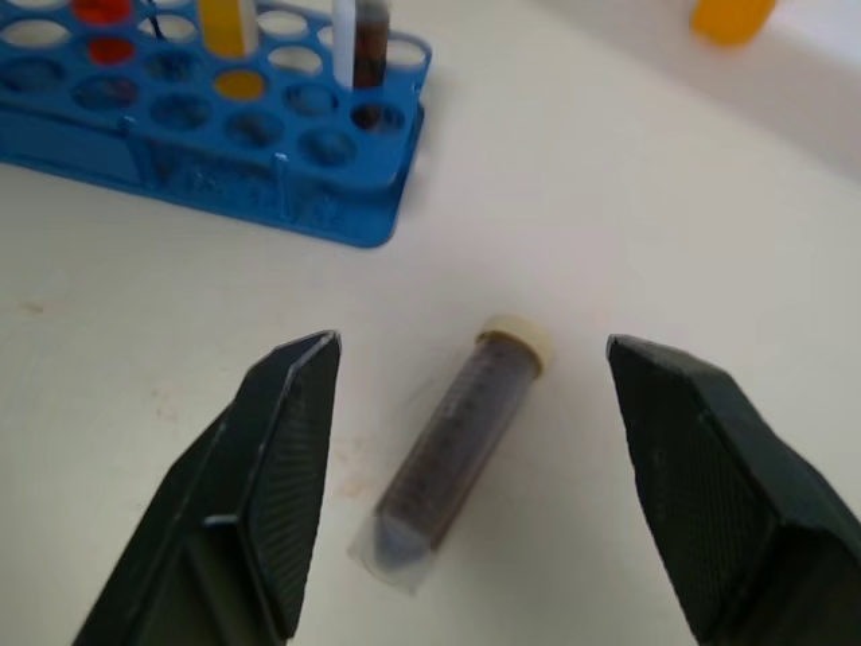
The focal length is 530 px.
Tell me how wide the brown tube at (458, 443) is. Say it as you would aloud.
twenty-seven millimetres
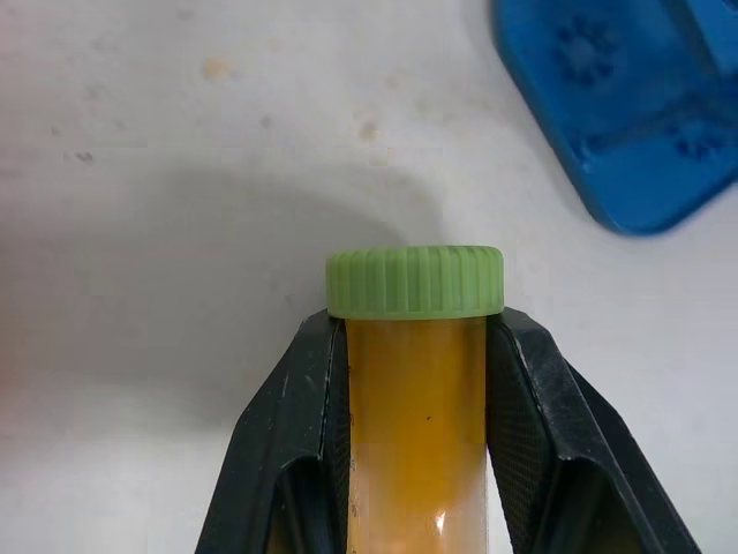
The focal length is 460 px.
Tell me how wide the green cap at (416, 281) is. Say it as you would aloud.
thirteen millimetres
